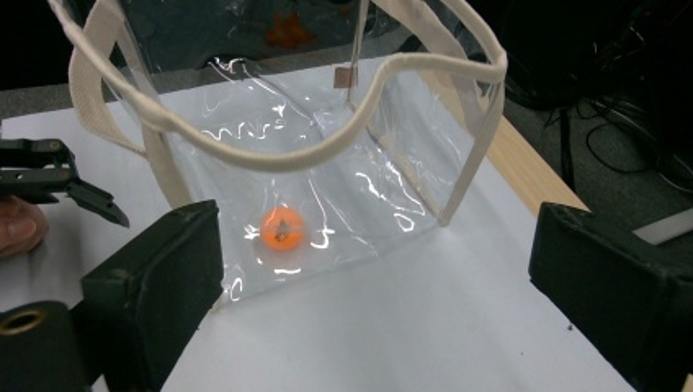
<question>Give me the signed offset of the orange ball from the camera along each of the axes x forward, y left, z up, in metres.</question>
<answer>0.314, 0.056, -0.029</answer>
